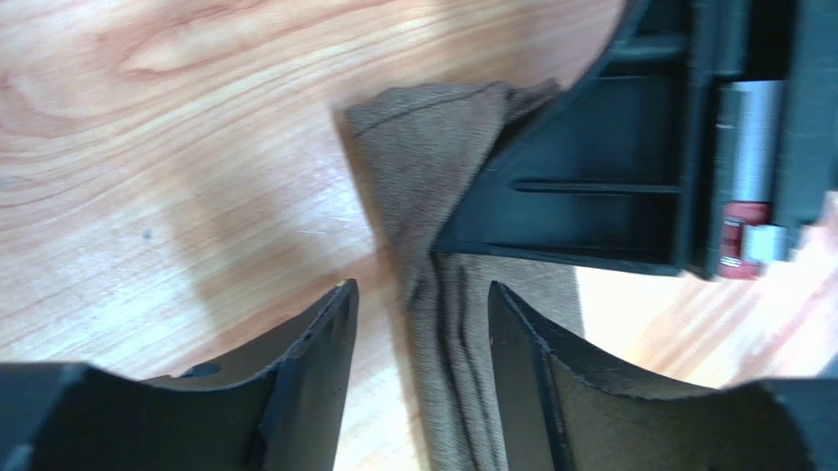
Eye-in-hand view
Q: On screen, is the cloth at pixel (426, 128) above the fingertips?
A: yes
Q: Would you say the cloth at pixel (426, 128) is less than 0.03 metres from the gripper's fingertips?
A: no
